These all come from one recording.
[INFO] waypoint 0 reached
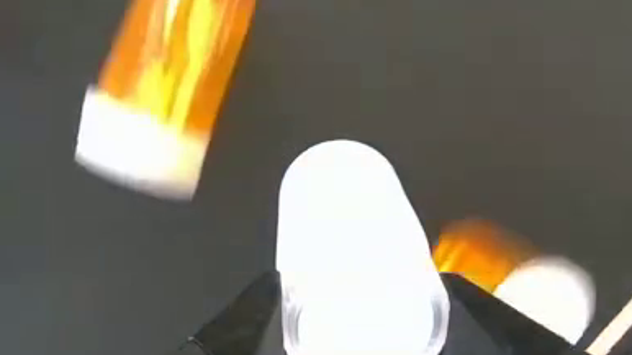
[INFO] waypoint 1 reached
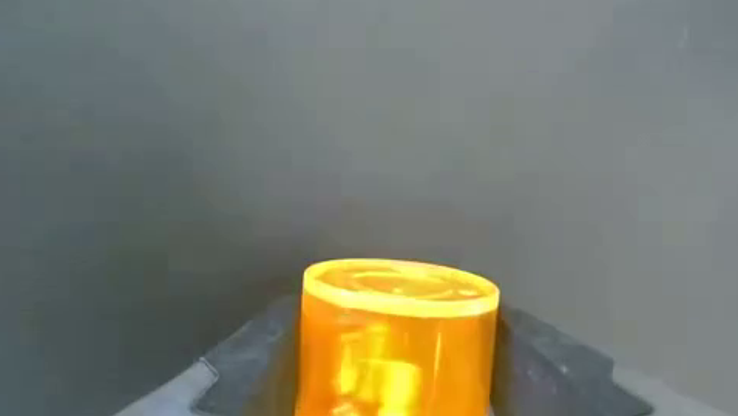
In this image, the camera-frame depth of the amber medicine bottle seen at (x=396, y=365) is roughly 8.3 cm.
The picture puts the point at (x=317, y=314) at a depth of 8.9 cm.
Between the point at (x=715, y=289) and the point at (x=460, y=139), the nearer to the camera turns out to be the point at (x=460, y=139).
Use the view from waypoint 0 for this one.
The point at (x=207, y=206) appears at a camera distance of 23.2 cm.
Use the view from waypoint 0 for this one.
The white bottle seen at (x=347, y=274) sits 10.1 cm from the camera.
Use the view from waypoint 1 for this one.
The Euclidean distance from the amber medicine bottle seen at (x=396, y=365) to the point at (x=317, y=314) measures 1.7 cm.
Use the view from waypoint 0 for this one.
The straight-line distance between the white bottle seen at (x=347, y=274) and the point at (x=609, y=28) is 22.1 cm.
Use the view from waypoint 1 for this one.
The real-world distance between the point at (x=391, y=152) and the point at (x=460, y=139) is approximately 2.2 cm.
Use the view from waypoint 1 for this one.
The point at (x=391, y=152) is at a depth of 13.6 cm.
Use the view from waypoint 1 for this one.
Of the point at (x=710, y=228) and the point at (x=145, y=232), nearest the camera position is the point at (x=145, y=232).
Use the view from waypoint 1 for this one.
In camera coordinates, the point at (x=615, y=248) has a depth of 16.5 cm.
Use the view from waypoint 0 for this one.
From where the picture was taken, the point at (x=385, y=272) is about 10.0 cm away.
